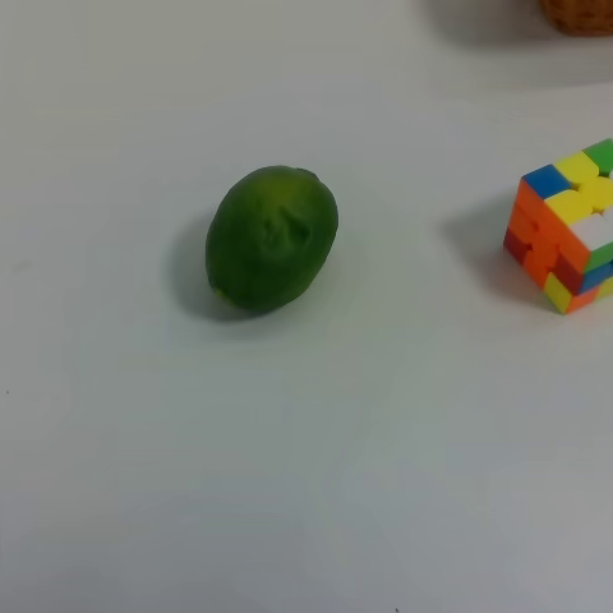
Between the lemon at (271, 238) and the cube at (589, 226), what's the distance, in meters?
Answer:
0.127 m.
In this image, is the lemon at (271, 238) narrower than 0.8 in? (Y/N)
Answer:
N.
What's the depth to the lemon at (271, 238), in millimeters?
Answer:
318 mm.
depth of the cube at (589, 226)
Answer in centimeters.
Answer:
30.8 cm.
